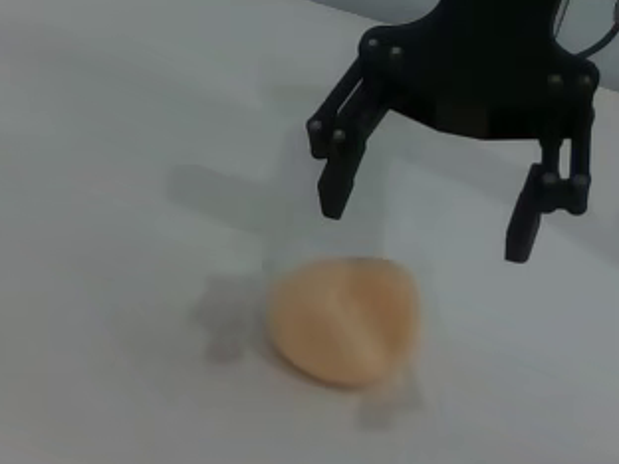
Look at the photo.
When the spot at (441, 246) and the pastry at pixel (346, 320) are compared by distance to the camera, the closer is the pastry at pixel (346, 320).
The spot at (489, 272) appears at a camera distance of 62cm.
The camera depth at the spot at (189, 328) is 50cm.
The distance from the camera to the spot at (498, 344) is 56cm.
Looking through the camera, the spot at (114, 284) is about 52cm away.
The camera is separated from the spot at (179, 302) by 52cm.
The spot at (114, 284) and the pastry at pixel (346, 320) sit about 10cm from each other.
